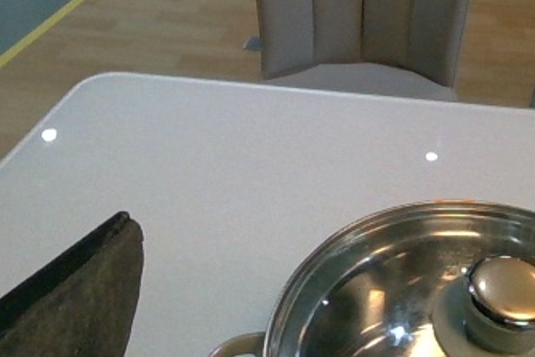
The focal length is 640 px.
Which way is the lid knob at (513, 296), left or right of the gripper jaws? My answer: right.
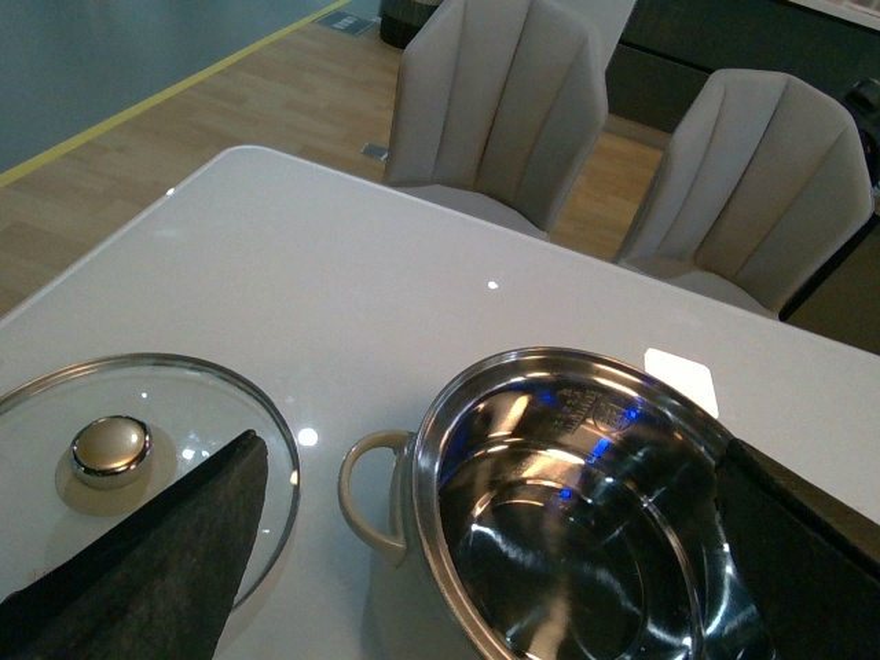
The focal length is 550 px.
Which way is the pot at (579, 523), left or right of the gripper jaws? My answer: right.
